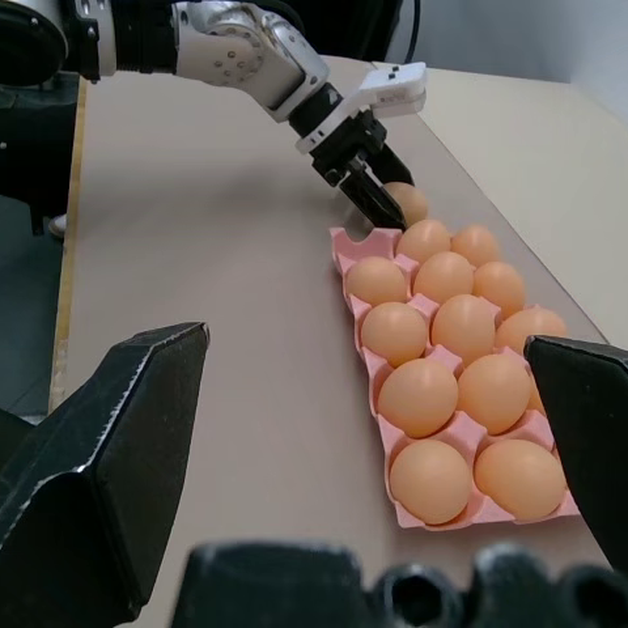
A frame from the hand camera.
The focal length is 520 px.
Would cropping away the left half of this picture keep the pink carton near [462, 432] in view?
yes
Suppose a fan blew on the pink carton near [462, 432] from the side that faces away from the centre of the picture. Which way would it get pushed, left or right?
left
